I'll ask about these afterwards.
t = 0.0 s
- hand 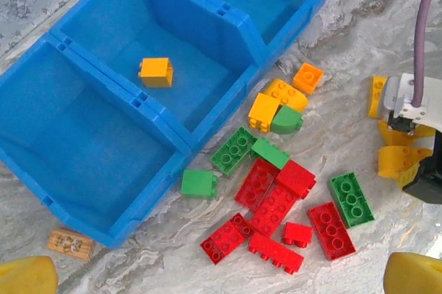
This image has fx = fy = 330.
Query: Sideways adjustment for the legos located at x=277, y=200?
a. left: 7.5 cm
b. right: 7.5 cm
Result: b. right: 7.5 cm
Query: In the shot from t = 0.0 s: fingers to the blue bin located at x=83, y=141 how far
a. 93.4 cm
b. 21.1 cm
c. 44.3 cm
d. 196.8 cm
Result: c. 44.3 cm
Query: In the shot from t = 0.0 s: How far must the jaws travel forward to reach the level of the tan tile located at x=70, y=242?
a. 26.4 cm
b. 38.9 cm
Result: a. 26.4 cm
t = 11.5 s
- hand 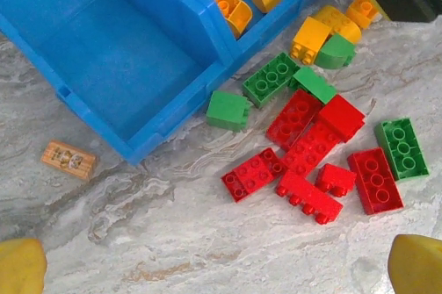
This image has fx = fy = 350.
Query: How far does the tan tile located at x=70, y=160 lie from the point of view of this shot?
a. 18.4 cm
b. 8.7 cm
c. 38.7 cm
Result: c. 38.7 cm
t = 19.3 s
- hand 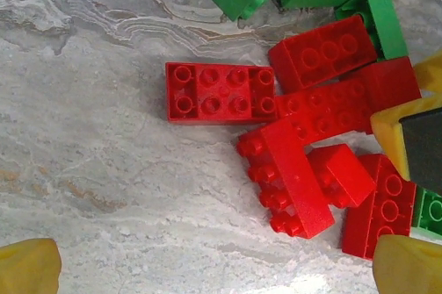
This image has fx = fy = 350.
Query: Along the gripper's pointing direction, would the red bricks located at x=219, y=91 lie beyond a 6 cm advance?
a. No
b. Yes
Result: b. Yes
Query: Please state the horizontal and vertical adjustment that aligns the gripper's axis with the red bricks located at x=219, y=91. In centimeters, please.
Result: right: 0.2 cm, up: 0.7 cm
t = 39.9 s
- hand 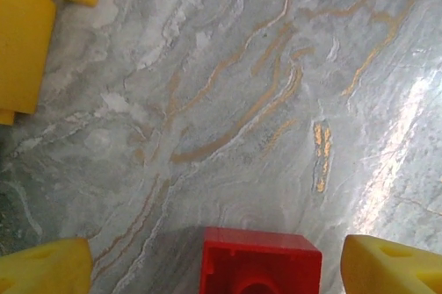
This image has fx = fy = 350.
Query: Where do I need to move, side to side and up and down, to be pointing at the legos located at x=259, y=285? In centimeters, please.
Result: right: 1.3 cm, down: 1.0 cm
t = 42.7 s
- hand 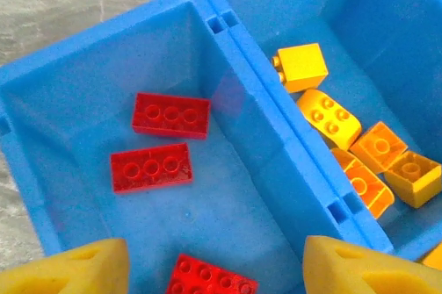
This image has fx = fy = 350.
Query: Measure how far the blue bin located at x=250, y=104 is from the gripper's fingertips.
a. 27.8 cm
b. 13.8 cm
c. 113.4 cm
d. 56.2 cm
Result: b. 13.8 cm
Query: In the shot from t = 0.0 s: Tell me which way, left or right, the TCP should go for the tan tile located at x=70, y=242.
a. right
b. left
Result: b. left
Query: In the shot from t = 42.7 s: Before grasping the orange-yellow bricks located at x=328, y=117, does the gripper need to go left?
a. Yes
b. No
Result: b. No
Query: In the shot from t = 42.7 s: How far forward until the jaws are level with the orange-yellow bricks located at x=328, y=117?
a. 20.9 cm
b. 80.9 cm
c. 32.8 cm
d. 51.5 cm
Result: a. 20.9 cm
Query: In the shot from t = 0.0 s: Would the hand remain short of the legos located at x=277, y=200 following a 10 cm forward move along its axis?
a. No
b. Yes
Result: b. Yes
